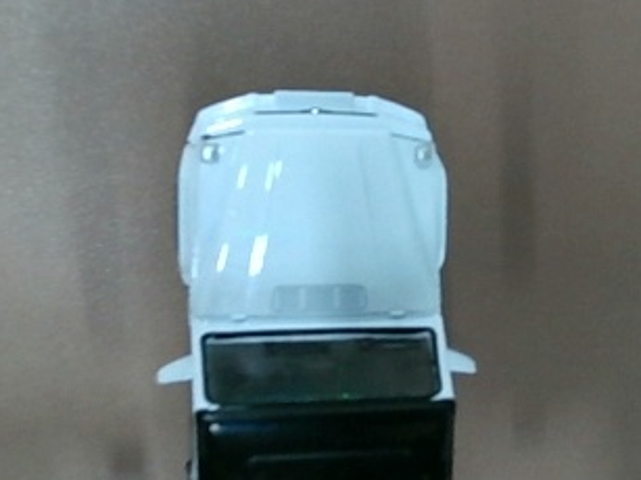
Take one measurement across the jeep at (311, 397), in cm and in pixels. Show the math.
Physical size ≈ 4.2 cm
Endpoints: (193, 397), (452, 397)
Size in pixels = 452 − 193 = 259 px
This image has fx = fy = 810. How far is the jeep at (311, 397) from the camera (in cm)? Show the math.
Depth = focal length × physical size ÷ size in pixels = 810 × 4.2 ÷ 259 = 13.1 cm
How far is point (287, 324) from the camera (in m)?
0.14
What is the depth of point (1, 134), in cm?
15.9
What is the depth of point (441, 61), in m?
0.17
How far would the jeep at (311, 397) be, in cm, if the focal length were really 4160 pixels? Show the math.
Depth = focal length × physical size ÷ size in pixels = 4160 × 4.2 ÷ 259 = 67.5 cm
